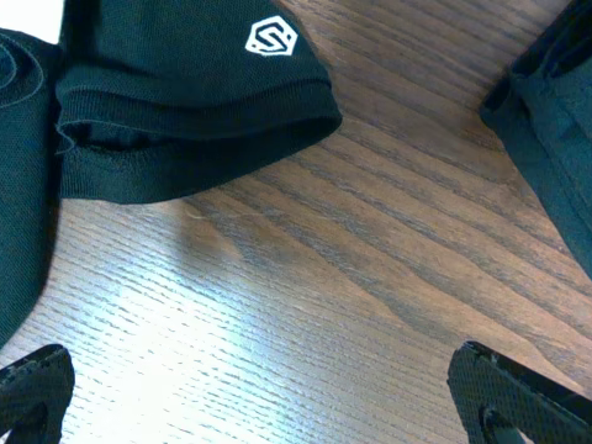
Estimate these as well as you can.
**Question:** To bring the small white logo to the black cloth at (127, 116), should the robot move it toward the left or the right side of the image?
**Answer:** left

**Question:** If the black garment at (569, 111) is moved to line up with the still gripper, must that move be to the right?
**Answer:** no

**Question:** In the image, should the small white logo move up or down to reach the black cloth at (127, 116)?
**Answer:** down

**Question:** in the photo, does the black garment at (569, 111) have to go down or up to get to the small white logo?
**Answer:** up

